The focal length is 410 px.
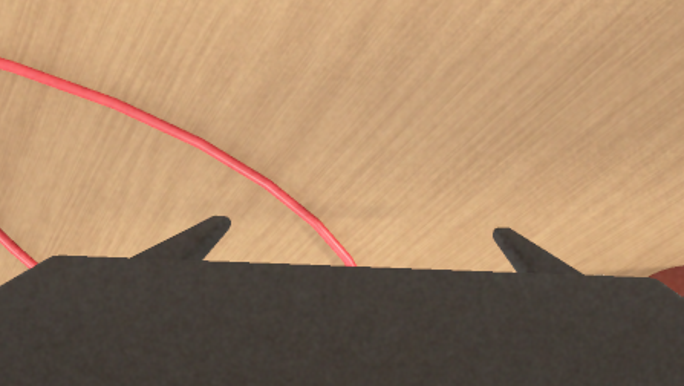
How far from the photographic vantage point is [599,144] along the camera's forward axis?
0.444ft

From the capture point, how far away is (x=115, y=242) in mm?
211

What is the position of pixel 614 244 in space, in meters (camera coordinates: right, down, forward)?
(0.109, 0.020, 0.153)

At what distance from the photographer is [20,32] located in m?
0.163

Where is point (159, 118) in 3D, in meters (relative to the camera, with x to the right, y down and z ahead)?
(-0.071, -0.030, 0.167)

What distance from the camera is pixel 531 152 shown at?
14.2cm

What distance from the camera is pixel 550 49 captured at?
124 millimetres

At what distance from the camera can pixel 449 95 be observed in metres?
0.138

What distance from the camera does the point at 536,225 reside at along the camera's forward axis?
0.157 metres

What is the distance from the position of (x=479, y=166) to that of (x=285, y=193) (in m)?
0.079

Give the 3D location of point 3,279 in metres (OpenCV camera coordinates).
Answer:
(-0.186, 0.047, 0.244)

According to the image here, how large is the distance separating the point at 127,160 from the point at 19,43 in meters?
0.056

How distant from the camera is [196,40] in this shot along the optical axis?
0.149 meters

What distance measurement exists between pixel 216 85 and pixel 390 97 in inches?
2.59

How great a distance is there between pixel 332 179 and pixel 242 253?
0.206 feet

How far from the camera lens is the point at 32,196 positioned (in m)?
0.206
